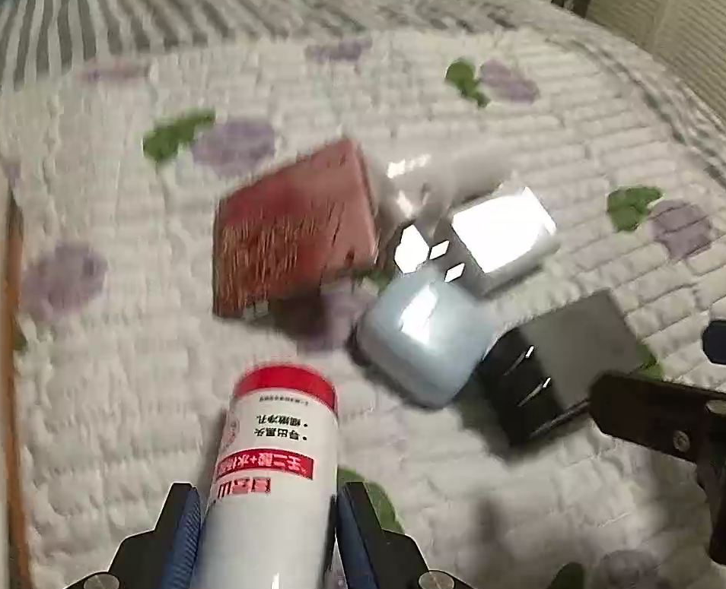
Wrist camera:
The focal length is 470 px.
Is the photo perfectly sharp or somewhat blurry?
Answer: Somewhat blurry
Between the black charger near (562, 368) and the red cap near (288, 381), how far is it?
Answer: Roughly 9.9 cm
Would pixel (28, 570) be farther from the viewpoint than pixel (111, 133)? Answer yes or no.
Answer: No
Need the farther of pixel (100, 479) and pixel (226, 217) from the camera.
Answer: Pixel (226, 217)
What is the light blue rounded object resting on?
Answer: It is resting on the quilt with the flower pattern.
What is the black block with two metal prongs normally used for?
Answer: Charging electronic devices
Which one's nearer, the black charger near (562, 368) or the red cap near (288, 381)?
Answer: The red cap
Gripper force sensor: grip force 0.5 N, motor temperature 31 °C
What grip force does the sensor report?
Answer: 0.5 N
